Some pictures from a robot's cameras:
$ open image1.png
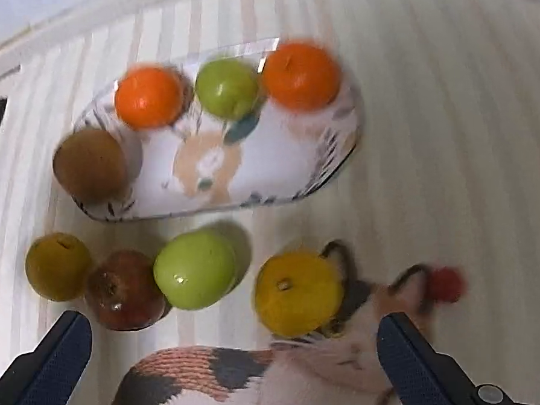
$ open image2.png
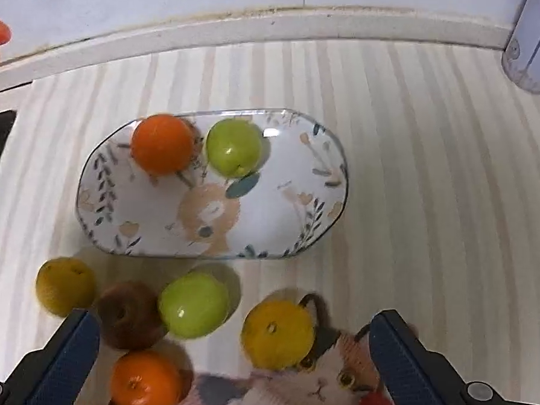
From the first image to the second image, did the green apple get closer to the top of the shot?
yes

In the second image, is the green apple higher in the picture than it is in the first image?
yes

